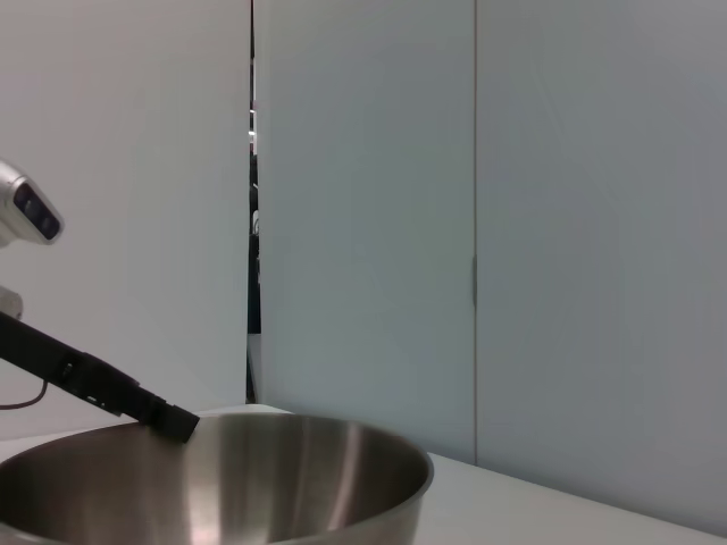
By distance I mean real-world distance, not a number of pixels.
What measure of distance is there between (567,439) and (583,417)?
0.028 meters

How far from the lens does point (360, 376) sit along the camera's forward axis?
2.628 feet

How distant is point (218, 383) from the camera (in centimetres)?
91.8

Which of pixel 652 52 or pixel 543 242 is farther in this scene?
pixel 543 242

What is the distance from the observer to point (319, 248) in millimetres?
846

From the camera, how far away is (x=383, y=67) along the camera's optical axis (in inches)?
29.41

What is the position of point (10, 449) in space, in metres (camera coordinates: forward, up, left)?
(0.718, -0.181, 0.372)

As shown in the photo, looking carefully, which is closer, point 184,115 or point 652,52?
point 652,52

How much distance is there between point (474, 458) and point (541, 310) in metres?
0.171

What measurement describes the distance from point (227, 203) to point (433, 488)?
0.482 meters

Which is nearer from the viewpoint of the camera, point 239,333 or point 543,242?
point 543,242

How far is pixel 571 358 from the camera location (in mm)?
594

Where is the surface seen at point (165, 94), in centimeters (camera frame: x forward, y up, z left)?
(84.6, 21.9, 25.1)

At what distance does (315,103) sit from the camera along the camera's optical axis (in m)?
0.836

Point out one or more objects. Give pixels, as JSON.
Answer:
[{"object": "bowl", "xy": [216, 484]}]

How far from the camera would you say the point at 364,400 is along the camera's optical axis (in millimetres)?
800

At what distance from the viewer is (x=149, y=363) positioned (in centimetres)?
85.2

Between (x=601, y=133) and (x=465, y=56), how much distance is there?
0.169m
